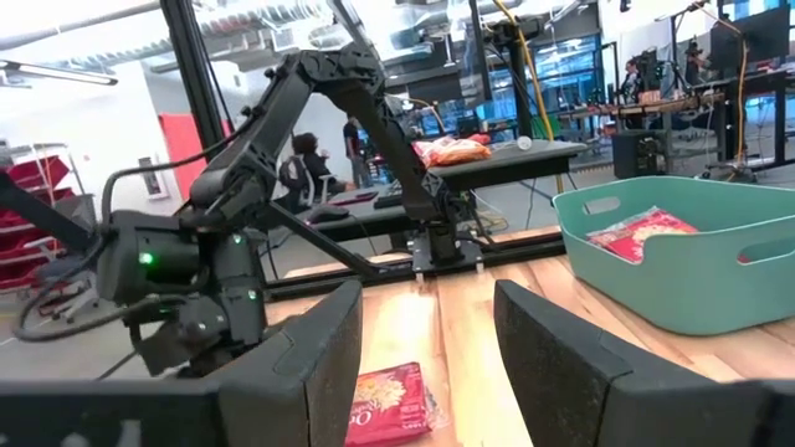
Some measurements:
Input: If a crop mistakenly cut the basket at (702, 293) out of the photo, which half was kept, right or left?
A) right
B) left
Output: B)
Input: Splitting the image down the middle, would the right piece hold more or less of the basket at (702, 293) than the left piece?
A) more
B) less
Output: A)
